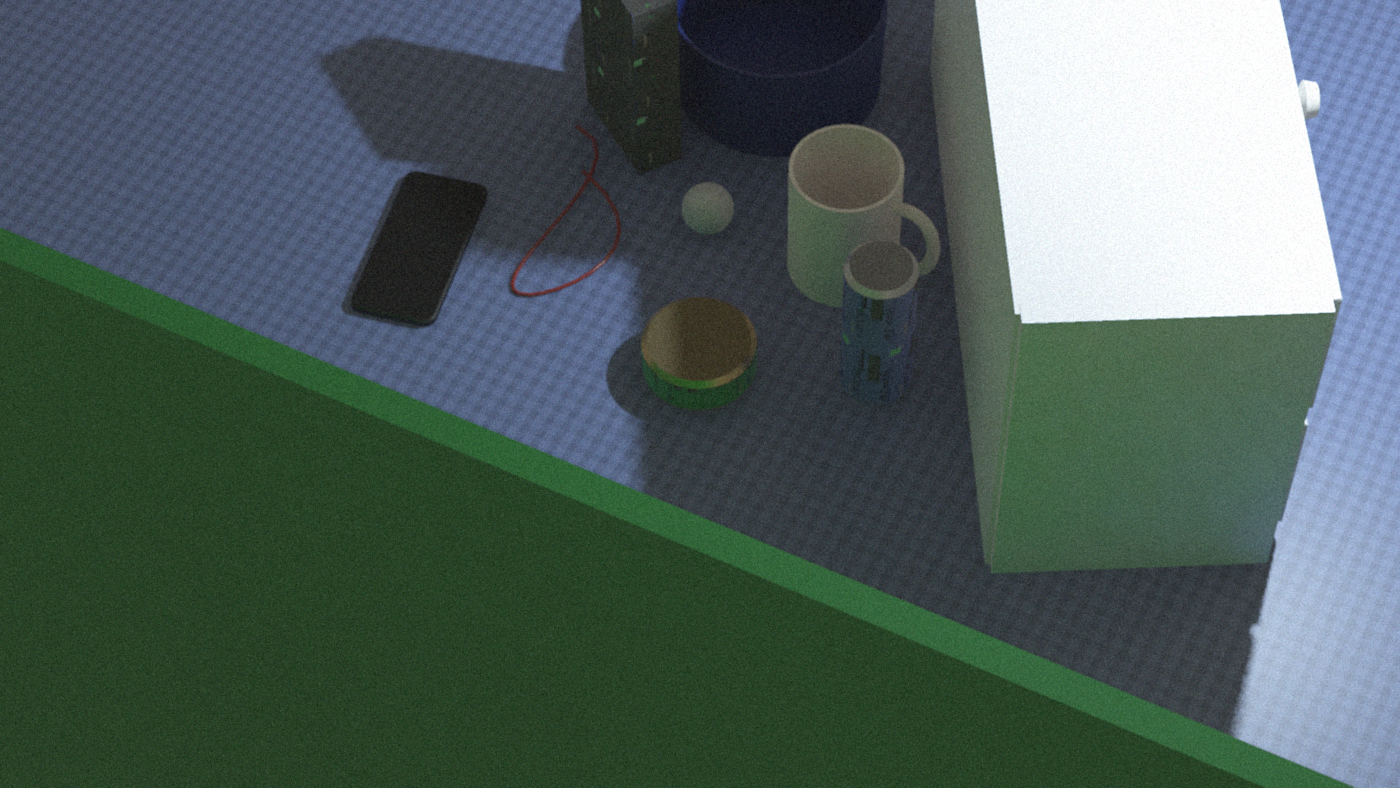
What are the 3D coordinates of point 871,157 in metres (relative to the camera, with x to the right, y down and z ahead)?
(0.128, -0.176, 2.121)

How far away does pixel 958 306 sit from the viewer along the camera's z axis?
2129 mm

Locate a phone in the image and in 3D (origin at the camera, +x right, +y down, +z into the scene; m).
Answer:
(419, 249), at (-0.214, -0.111, 2.174)

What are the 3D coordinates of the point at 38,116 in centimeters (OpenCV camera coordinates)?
(-52.8, -22.2, 227.1)

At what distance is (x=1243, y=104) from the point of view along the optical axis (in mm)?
1873

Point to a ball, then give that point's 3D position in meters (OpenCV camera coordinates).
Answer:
(707, 208), at (0.006, -0.141, 2.158)

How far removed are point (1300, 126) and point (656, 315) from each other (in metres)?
0.496

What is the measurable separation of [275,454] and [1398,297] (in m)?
0.920

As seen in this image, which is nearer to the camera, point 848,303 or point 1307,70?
point 848,303

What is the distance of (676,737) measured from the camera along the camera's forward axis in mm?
1692

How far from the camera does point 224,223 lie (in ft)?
7.228

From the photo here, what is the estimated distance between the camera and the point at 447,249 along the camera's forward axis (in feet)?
7.131

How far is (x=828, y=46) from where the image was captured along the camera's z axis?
2296 millimetres

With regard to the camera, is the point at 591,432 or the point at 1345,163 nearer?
the point at 591,432

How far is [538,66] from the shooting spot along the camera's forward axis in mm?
2294

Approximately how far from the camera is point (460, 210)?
2.196 m

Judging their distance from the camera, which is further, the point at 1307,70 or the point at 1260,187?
the point at 1307,70

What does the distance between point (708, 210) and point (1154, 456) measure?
0.437 metres

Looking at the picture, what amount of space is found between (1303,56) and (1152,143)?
1.592ft
